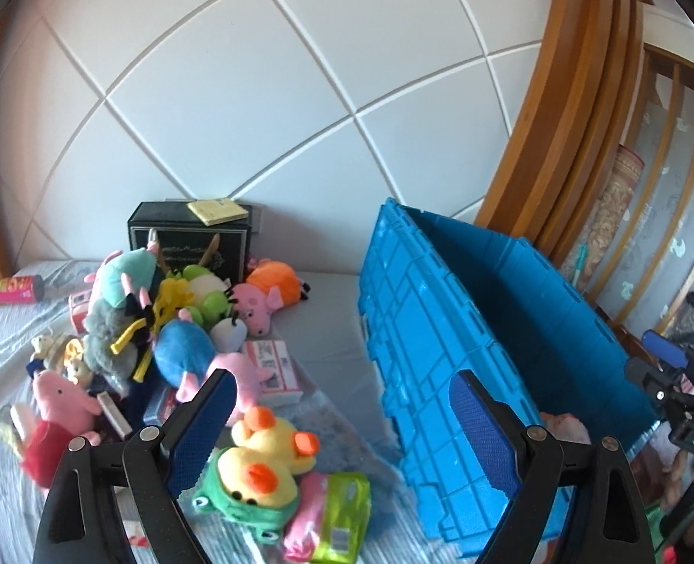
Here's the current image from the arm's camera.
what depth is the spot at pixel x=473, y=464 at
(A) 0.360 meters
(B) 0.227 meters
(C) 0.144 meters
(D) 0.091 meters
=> B
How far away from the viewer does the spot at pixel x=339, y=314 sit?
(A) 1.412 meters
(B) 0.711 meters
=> B
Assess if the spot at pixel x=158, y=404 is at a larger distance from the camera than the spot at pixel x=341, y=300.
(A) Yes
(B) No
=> B
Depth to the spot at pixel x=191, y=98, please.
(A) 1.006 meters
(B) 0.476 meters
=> B
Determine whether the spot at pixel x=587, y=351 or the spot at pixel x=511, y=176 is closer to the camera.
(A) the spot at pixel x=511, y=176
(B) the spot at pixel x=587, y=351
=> B
